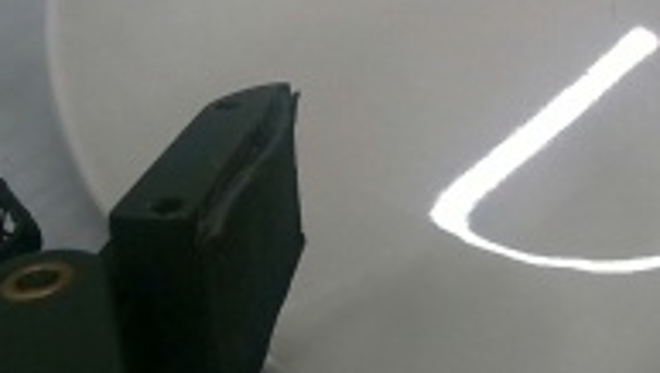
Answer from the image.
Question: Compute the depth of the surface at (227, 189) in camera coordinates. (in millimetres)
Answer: 82

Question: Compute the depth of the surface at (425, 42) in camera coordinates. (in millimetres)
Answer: 166

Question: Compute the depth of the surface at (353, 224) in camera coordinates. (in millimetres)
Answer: 149

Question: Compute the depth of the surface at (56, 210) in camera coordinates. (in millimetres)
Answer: 165

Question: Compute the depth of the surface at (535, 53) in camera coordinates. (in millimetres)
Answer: 162

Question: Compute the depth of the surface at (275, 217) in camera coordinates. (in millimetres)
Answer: 95

